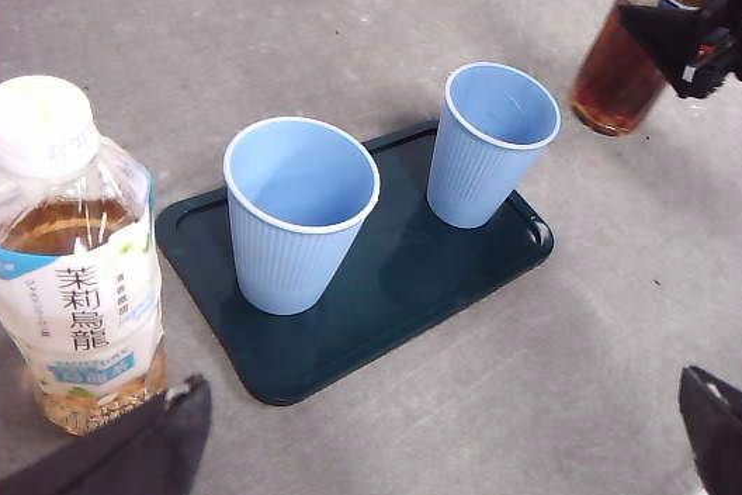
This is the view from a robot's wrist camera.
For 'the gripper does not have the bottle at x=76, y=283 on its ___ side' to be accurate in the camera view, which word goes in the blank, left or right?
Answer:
right
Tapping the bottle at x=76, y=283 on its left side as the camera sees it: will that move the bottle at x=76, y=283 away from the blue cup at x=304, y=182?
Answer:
no
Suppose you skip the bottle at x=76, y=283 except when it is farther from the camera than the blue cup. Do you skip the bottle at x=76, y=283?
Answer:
yes
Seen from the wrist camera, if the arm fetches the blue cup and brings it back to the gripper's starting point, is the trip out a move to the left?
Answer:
yes
